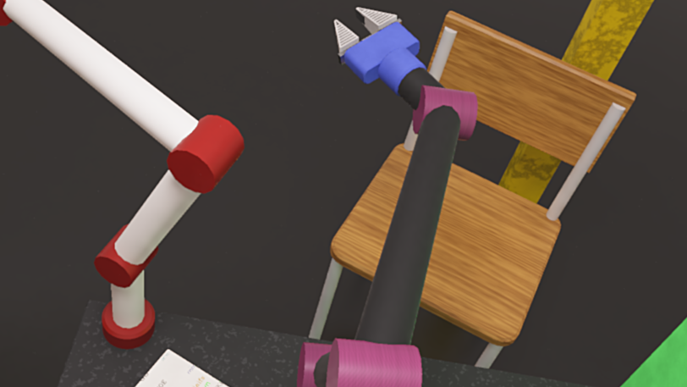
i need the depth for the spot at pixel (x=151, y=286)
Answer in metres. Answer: roughly 2.07 m
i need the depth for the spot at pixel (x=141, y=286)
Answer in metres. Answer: roughly 1.02 m
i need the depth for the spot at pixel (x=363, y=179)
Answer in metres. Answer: roughly 2.47 m
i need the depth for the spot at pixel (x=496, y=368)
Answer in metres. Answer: roughly 2.10 m
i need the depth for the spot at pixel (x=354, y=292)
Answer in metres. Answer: roughly 2.18 m
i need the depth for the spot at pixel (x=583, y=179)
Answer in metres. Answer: roughly 2.66 m
